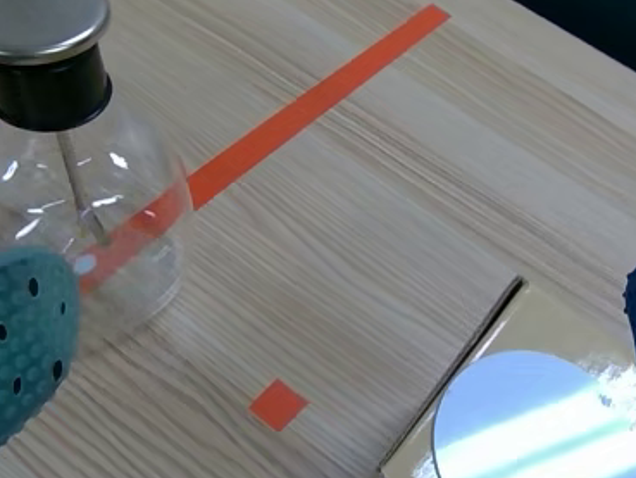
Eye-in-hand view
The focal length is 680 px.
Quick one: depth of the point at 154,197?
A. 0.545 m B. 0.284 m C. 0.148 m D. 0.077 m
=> B.
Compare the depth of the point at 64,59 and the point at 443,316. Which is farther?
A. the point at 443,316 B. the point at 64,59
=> A.
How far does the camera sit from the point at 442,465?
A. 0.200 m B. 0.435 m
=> A.
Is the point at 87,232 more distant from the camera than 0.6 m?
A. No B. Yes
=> A.
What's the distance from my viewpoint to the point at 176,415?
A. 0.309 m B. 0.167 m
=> A.
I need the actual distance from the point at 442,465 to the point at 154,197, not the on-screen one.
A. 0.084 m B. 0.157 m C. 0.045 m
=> B.
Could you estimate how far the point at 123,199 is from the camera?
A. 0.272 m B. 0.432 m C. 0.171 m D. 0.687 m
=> A.
